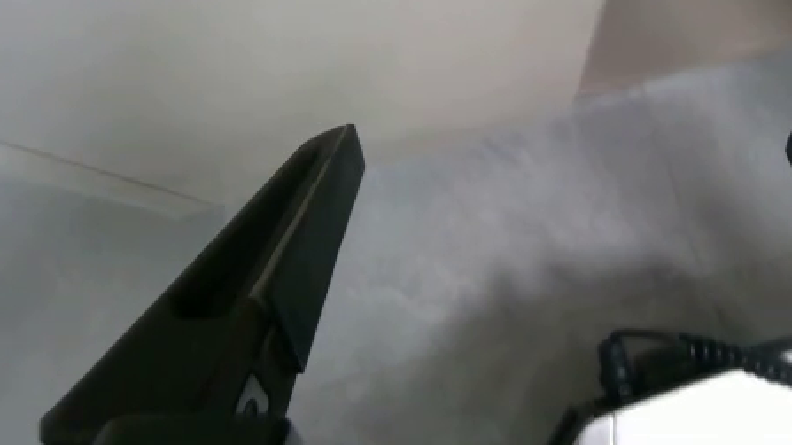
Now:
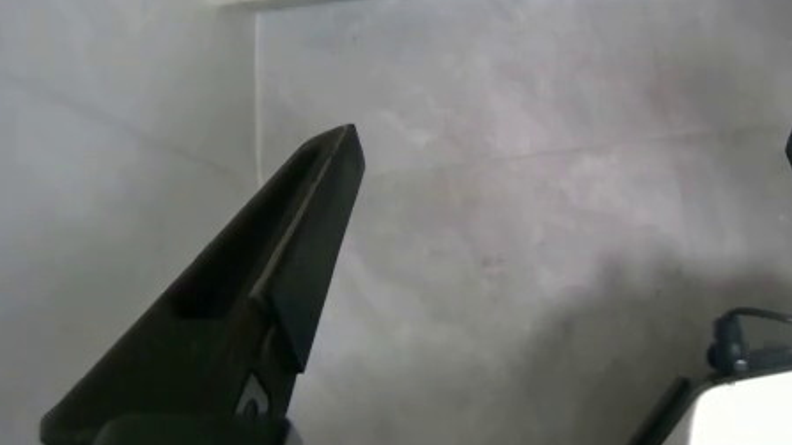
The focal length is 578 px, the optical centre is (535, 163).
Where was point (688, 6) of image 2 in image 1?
[700, 126]
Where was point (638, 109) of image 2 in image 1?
[665, 252]
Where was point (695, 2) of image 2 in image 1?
[707, 121]
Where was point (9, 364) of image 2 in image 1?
out of view
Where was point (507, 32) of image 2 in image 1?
[510, 182]
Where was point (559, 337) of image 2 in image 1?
out of view
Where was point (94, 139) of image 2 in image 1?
out of view
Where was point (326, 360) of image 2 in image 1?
out of view
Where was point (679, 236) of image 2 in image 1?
hidden
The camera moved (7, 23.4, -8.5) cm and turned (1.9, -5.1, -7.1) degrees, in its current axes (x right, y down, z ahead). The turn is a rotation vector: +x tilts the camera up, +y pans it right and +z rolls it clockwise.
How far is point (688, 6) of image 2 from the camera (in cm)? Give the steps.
In image 1: (700, 126)
Lens distortion: small
Without the rotation = (700, 126) rotated by (-1.9, 5.1, 7.1) degrees = (759, 169)
Shift in y = 169 - 6 = 163 px
Pixels from centre = 169 - 163 = 6 px
Depth = (focal length × move down - pixels from centre × move ahead) / shift = (578 × 23.4 - 6 × (-8.5)) / 163 = (13525.2 - (-51)) / 163 = 13576.2 / 163 = 83.3 cm
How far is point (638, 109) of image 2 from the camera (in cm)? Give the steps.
In image 1: (665, 252)
Lens distortion: small
Without the rotation = (665, 252) rotated by (-1.9, 5.1, 7.1) degrees = (707, 293)
Shift in y = 293 - 109 = 184 px
Pixels from centre = 293 - 163 = 130 px
Depth = (focal length × move down - pixels from centre × move ahead) / shift = (578 × 23.4 - 130 × (-8.5)) / 184 = (13525.2 - (-1105)) / 184 = 14630.2 / 184 = 79.5 cm
